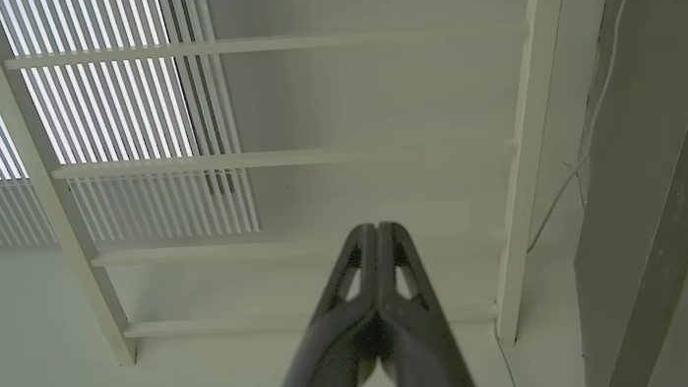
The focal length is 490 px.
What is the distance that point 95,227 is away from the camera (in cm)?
110.7

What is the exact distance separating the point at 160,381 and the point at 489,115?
0.959m

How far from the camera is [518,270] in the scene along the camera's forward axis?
0.939 m

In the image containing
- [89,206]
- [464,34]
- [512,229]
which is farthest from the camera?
[89,206]

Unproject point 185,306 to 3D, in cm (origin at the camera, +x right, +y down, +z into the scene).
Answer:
(-37.4, 26.9, 114.9)

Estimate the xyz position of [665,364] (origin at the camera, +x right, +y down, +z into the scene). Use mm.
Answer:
(581, 310, 832)

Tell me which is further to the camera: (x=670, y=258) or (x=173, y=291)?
(x=173, y=291)

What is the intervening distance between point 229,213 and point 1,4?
55.2cm

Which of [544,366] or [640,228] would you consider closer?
[640,228]

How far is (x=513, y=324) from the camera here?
101.1 centimetres

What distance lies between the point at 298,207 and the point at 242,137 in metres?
0.207

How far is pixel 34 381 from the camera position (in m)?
1.144

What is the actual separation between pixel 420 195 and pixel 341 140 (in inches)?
8.87

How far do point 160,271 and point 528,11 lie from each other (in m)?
0.977

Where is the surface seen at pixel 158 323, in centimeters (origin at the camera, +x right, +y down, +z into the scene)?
(-42.7, 30.1, 112.1)

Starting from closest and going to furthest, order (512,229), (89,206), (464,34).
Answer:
(464,34)
(512,229)
(89,206)

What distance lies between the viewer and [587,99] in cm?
97.4

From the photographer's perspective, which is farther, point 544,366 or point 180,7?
point 544,366

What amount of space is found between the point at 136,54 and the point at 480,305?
0.820 m

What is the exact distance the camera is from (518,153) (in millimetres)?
814

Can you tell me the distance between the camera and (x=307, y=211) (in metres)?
1.151

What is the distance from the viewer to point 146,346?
1147 millimetres

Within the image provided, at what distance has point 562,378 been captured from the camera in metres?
1.018
